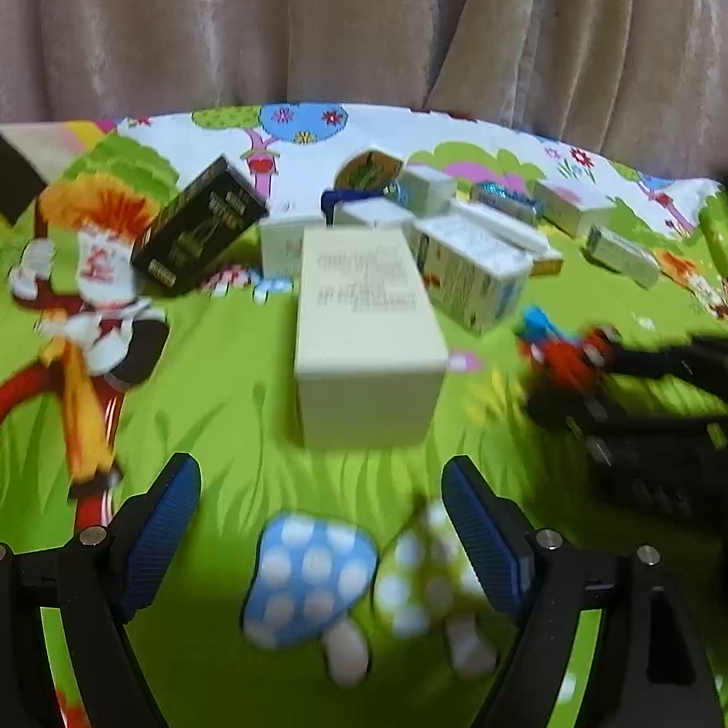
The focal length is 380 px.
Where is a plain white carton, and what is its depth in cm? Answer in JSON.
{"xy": [368, 350], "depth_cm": 12.3}
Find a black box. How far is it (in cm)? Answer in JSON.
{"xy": [217, 207], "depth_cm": 19.9}
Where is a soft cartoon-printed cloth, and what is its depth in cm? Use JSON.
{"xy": [303, 557], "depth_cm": 12.1}
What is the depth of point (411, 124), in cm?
38.6
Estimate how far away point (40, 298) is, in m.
0.176
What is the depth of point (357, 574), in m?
0.116
